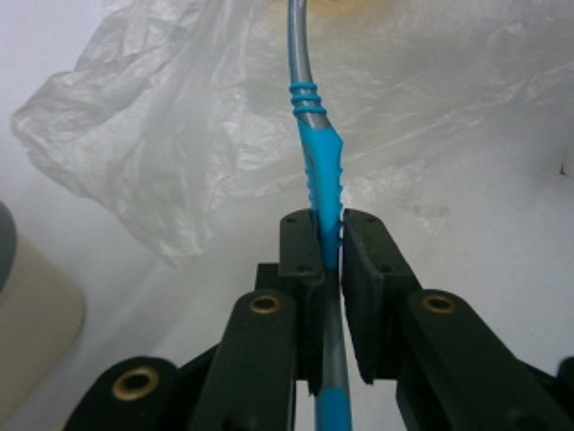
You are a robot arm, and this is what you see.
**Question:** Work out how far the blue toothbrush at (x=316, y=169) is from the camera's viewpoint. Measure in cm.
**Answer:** Approximately 8.9 cm.

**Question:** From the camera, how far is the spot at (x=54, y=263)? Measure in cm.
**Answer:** It's roughly 22.2 cm from the lens.

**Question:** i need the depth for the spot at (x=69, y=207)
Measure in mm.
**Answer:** Roughly 239 mm from the viewpoint.

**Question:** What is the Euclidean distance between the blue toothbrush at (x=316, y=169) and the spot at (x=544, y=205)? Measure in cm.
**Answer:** That's roughly 21.0 cm.

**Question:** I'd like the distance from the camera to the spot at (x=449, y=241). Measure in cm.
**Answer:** Around 22.4 cm.

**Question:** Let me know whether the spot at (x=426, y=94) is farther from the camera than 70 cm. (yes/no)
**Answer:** no

